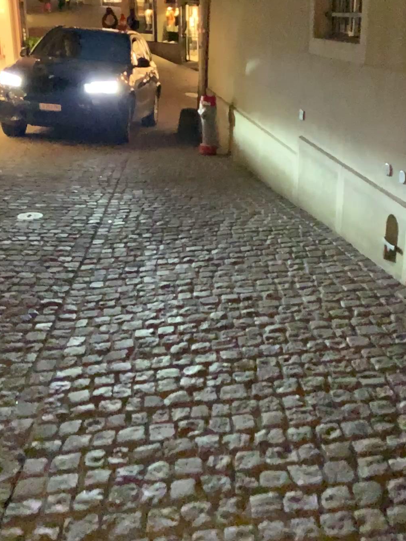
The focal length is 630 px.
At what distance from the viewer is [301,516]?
185cm

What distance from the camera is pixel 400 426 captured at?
7.26 ft

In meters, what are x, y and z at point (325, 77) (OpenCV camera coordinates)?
(0.89, -1.41, 4.52)

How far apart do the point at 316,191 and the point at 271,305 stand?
70.2 inches

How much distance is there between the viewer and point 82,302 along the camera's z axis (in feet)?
11.5

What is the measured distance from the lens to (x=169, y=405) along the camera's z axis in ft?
8.12

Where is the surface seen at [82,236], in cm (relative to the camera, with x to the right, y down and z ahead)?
(-88, -25, 462)

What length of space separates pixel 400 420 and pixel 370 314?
90 cm

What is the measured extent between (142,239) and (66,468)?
8.22ft

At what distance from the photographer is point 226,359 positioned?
2773mm

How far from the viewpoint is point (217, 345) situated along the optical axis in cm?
292

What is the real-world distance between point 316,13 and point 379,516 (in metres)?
3.94

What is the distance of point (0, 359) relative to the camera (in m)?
2.91

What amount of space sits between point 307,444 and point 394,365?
65 cm

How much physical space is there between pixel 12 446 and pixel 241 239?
2.45m

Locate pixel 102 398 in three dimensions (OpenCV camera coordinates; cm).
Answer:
(-39, 50, 256)

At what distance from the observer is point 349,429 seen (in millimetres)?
2222

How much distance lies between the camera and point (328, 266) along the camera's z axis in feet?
12.4
